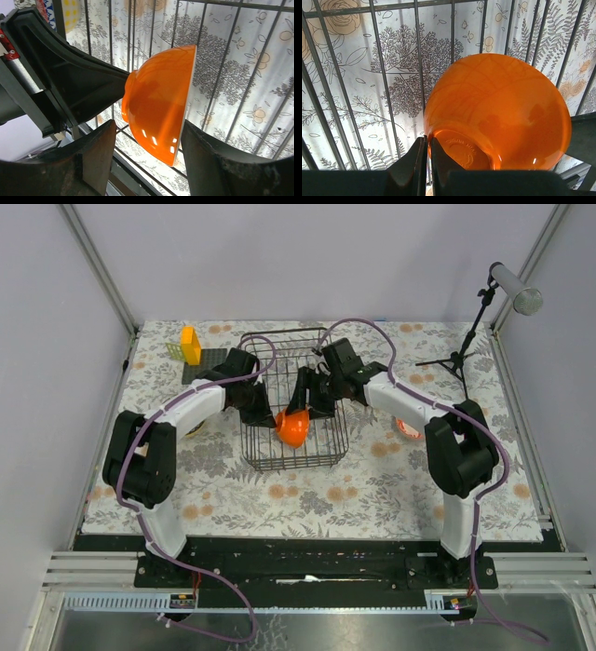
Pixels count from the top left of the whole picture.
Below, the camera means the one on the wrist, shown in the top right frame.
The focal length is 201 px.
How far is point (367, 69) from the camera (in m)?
0.167
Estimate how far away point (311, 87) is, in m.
0.153
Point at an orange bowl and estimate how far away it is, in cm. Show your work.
Position in the image: (502, 111)
Opposite edges: (425, 111), (568, 111)
Span in pixels = 568 − 425 = 143 px
Actual span ≈ 9.2 cm
Depth = focal length × actual span ÷ span in pixels = 201 × 9.2 ÷ 143 = 12.9 cm
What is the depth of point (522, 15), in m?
0.212
